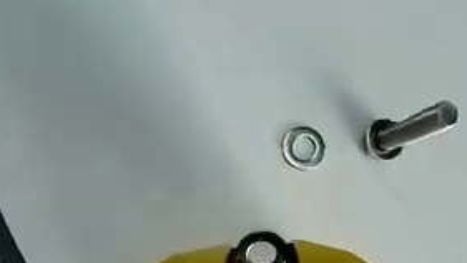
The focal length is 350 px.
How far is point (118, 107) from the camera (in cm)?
16.0
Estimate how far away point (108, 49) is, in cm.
16.8
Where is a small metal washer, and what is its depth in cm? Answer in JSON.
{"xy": [298, 135], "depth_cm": 16.0}
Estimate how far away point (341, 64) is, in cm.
17.2
